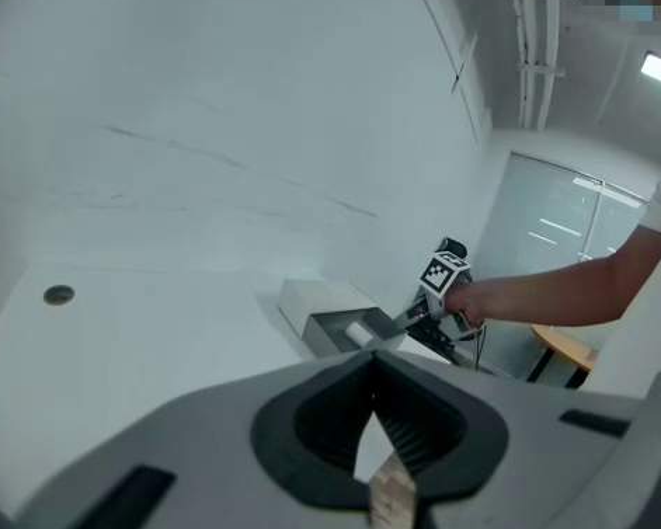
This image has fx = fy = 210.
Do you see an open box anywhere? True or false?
True.

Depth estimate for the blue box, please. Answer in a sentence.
I can't answer that: there isn't a blue box in the photo.

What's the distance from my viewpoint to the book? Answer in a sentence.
I don't see any book in this image.

